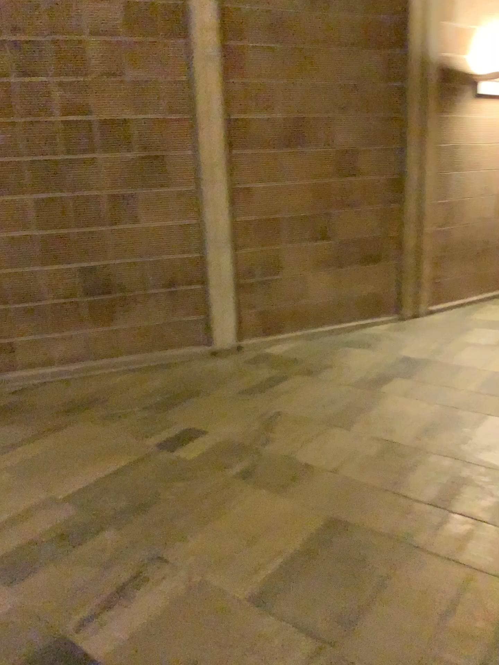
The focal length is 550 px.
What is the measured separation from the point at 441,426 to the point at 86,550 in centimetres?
197

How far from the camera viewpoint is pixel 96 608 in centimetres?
187

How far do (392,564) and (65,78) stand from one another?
3603 millimetres

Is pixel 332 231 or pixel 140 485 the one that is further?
pixel 332 231

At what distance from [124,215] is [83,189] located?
34 centimetres

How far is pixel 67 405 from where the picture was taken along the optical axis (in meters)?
3.67

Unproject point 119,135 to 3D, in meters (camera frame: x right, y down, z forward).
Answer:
(-0.93, -1.38, 4.01)

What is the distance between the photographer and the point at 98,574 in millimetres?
2033

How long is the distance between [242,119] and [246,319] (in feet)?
5.30

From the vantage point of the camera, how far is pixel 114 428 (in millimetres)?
3270

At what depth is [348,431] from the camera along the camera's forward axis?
3086 millimetres

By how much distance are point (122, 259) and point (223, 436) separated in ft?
5.88

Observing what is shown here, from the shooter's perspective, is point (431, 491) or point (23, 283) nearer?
point (431, 491)

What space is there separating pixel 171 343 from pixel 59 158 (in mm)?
1613

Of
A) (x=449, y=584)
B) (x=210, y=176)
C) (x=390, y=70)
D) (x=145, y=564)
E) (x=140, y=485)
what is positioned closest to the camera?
(x=449, y=584)

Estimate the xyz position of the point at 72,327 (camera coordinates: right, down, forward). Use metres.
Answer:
(-1.33, 0.02, 4.21)

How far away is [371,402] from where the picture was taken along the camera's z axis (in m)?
3.44

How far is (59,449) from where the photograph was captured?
3043 mm

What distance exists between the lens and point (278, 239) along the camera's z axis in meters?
4.70

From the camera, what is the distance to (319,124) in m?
4.64

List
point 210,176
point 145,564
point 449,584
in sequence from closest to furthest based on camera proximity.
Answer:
point 449,584, point 145,564, point 210,176

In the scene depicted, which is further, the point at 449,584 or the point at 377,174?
the point at 377,174

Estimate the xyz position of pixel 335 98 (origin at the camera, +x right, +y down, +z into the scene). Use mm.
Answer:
(728, -1899, 4645)
